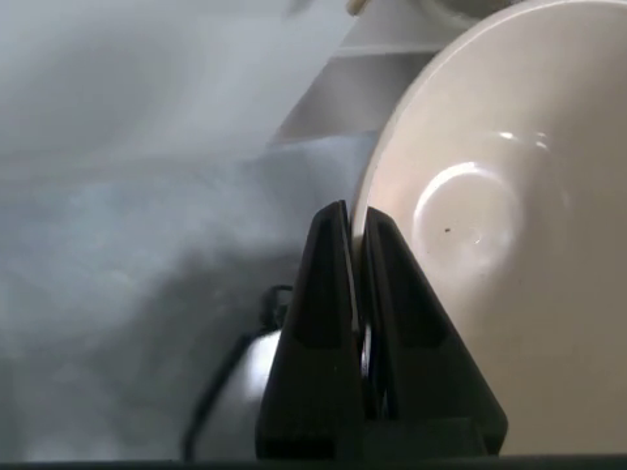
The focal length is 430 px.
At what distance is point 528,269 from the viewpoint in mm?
179

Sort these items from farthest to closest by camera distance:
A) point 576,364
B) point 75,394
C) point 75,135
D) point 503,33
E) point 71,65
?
point 75,394, point 75,135, point 71,65, point 576,364, point 503,33

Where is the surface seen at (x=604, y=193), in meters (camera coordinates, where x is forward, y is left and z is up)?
(0.167, -0.116, 0.016)

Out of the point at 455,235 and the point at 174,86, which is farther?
the point at 174,86

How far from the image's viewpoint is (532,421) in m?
0.150

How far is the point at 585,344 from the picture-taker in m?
0.164

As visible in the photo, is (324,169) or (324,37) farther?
(324,169)

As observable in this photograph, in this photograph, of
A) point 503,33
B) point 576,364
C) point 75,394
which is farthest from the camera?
point 75,394

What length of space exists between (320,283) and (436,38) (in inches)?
18.11

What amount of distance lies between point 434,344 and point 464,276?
0.110m

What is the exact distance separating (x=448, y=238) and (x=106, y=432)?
717 millimetres

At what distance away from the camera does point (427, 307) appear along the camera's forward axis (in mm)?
85

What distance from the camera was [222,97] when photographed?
0.416 meters

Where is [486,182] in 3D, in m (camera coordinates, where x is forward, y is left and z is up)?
(0.177, -0.072, 0.022)

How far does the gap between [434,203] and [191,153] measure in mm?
466

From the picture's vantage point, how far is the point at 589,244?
172 mm

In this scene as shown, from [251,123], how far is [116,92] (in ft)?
0.647

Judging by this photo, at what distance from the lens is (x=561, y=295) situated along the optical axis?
0.174 meters

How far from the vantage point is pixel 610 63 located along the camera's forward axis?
0.137m

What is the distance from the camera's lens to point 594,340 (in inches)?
6.44

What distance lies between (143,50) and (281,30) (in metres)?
0.097

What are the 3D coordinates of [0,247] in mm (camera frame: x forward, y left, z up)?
(646, 472, -19)
